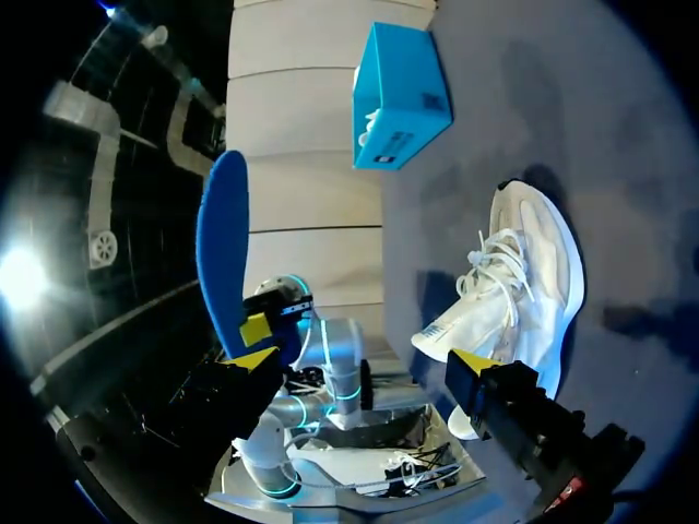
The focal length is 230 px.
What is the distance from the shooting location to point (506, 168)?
0.820ft

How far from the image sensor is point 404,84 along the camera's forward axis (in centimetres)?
32.3

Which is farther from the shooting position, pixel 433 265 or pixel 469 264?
pixel 433 265

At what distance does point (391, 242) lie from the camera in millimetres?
831

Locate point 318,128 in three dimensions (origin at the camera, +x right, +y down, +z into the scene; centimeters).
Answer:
(-38.8, -118.3, 164.9)

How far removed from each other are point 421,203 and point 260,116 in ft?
5.83

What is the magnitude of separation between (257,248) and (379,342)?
1373 millimetres

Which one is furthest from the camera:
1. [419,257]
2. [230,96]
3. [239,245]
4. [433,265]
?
[230,96]

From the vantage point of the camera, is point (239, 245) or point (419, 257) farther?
point (419, 257)

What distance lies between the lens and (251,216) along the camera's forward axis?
1.55m

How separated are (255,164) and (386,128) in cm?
169.7

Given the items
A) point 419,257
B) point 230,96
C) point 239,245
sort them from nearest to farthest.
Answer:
point 239,245 → point 419,257 → point 230,96

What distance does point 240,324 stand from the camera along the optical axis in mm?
194

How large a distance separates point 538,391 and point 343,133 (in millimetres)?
2060

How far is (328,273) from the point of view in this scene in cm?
186.1

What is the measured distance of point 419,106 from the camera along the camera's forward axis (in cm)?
33.5

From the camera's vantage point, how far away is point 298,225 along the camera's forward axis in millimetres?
1601

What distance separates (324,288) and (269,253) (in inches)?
22.34

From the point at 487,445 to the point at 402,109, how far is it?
613 mm

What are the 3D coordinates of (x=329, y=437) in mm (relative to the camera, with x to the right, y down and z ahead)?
(-439, 2103, 2285)

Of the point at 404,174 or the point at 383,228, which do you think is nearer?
the point at 404,174

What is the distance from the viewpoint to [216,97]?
13.483ft

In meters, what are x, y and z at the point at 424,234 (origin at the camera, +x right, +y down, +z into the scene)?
(0.146, -0.084, 0.543)
